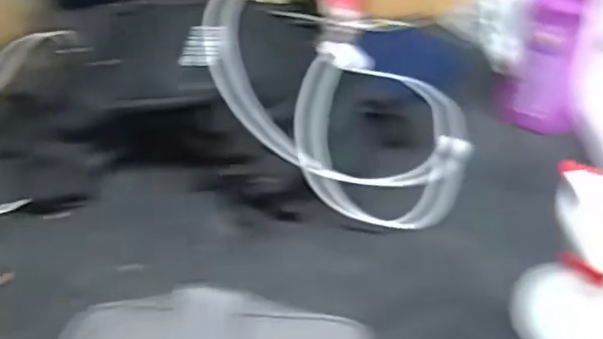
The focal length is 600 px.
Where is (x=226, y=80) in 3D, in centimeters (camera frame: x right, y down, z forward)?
(-7.9, -9.4, 63.2)

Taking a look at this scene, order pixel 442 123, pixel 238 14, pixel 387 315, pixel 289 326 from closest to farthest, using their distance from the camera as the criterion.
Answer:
pixel 289 326, pixel 387 315, pixel 238 14, pixel 442 123

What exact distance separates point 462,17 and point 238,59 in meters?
0.394

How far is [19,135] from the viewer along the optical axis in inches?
30.41

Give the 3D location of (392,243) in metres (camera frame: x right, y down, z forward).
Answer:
(0.097, 0.079, 0.654)

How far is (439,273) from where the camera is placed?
0.618m

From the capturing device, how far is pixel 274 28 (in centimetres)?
72.4

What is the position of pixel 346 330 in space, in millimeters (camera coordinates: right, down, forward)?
(37, 132, 503)

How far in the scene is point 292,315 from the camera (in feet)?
1.665

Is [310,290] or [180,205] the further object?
[180,205]

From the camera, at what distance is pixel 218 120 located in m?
0.647

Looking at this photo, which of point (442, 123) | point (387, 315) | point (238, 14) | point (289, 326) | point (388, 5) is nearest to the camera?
point (289, 326)

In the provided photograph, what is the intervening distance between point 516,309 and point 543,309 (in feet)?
0.064

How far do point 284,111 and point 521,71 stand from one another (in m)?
0.286

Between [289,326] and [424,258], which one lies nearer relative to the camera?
[289,326]

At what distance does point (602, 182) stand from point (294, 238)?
32.5 cm

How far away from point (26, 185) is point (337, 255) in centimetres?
37.9

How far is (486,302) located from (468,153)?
0.657ft

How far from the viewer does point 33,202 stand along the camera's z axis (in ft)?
2.307

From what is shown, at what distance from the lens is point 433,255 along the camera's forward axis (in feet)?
2.086

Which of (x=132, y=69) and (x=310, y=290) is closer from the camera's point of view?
(x=310, y=290)

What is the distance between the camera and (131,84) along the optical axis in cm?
68.0

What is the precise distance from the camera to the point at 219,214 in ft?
2.188
